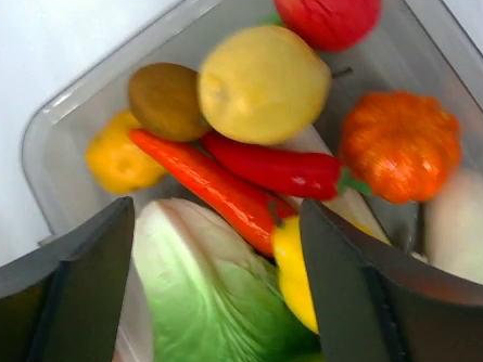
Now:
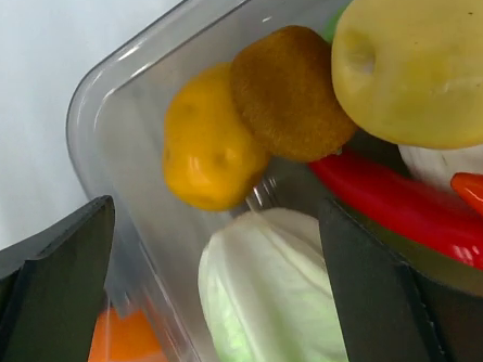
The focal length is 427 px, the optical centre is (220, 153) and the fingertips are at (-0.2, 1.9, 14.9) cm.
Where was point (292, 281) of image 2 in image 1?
[201, 223]
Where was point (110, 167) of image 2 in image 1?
[53, 179]
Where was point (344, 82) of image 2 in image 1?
[207, 105]
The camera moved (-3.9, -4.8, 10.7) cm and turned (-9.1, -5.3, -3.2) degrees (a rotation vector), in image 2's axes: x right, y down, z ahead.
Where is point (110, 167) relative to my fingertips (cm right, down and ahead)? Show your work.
In image 1: (53, 179)
Lens distortion: small
With the camera's turn undone = (53, 179) rotated by (9.1, 5.3, 3.2) degrees = (97, 103)
Parallax in y = 103 - 167 = -64 px
Pixels from centre = 103 - 153 = -50 px
Depth = (focal length * move down - pixels from centre * move ahead) / parallax = (427 * (-4.8) - (-50) * 10.7) / (-64) = (-2049.6 - (-535)) / (-64) = -1514.6 / (-64) = 23.7 cm
Right of the camera = (x - centre x) * depth / focal length = (110 - 220) * 23.7 / 427 = -6.1 cm
Down from the camera = (y - centre y) * depth / focal length = (167 - 153) * 23.7 / 427 = 0.8 cm
From the fingertips = (right, down, depth) - fingertips = (-6.1, 0.8, 23.7) - (-0.2, 1.9, 14.9) = (-5.9, -1.1, 8.8) cm
Between the fingers? no
